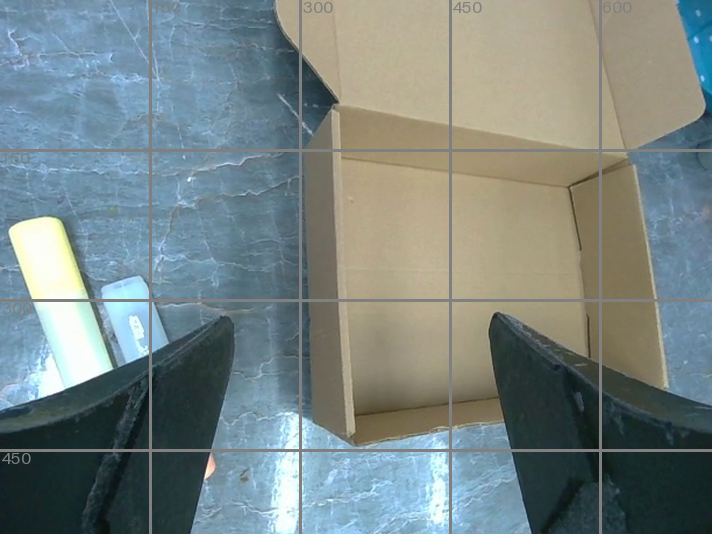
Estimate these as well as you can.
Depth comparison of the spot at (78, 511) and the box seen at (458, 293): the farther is the box seen at (458, 293).
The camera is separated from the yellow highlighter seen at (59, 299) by 23 centimeters.
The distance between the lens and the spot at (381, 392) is 31 centimeters.
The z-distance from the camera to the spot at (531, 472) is 11 centimeters.
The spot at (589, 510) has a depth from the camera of 8 centimeters.
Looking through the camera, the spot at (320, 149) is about 28 centimeters away.
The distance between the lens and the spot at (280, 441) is 28 centimeters.
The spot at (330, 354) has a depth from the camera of 25 centimeters.
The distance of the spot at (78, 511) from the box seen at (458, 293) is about 30 centimeters.
